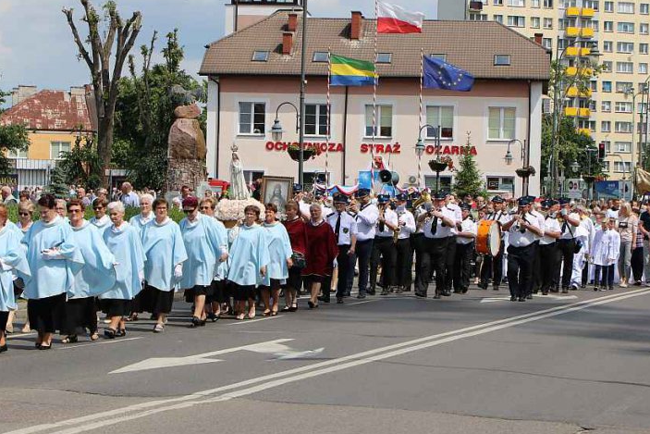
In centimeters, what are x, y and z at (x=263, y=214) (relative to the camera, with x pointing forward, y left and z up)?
(2075, 109, 5)

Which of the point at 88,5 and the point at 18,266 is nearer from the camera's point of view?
the point at 18,266

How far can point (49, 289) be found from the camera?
1390 cm

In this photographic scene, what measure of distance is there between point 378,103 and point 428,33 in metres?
6.29

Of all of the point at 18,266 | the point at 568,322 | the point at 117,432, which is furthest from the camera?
the point at 568,322

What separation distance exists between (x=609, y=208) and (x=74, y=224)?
18.2 m

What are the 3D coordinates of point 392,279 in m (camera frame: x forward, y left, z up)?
(23.58, -1.34, -1.25)

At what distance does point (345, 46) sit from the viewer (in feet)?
212

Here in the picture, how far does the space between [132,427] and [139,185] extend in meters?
59.6

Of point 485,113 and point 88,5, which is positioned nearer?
point 88,5

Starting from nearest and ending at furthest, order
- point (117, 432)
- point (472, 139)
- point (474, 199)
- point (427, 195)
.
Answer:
point (117, 432), point (427, 195), point (474, 199), point (472, 139)

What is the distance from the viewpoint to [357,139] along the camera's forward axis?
205ft

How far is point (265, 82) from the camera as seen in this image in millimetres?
62470

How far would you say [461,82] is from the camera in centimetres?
4426

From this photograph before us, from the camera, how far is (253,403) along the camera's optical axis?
9778 millimetres

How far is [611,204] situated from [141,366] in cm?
2058

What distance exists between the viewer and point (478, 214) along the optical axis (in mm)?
26725

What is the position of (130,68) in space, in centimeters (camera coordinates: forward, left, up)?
(7301, 1202, 916)

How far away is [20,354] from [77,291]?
140cm

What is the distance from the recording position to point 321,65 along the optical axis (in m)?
63.0

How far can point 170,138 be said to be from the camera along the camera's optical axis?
34.7 meters

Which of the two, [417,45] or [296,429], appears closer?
[296,429]

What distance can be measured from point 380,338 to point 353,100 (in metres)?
48.5
